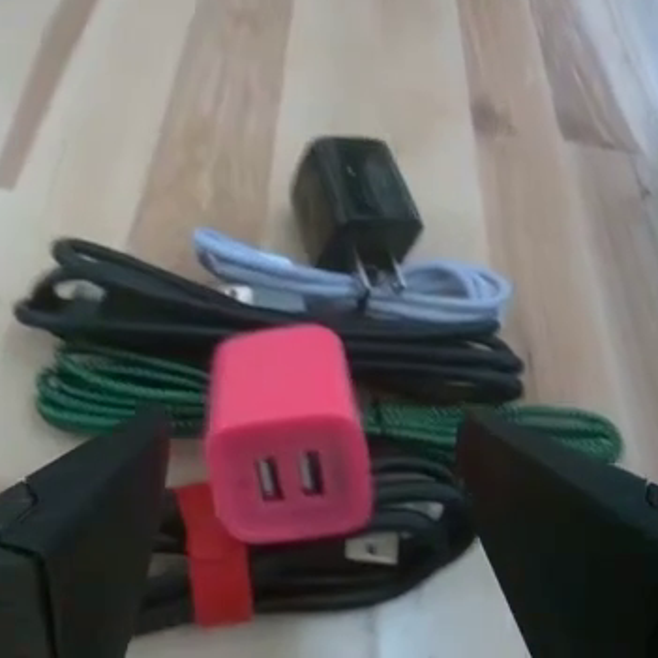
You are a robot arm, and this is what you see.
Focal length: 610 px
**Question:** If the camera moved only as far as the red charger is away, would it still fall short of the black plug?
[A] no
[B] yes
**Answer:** B

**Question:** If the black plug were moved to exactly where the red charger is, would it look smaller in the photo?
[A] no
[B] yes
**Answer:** A

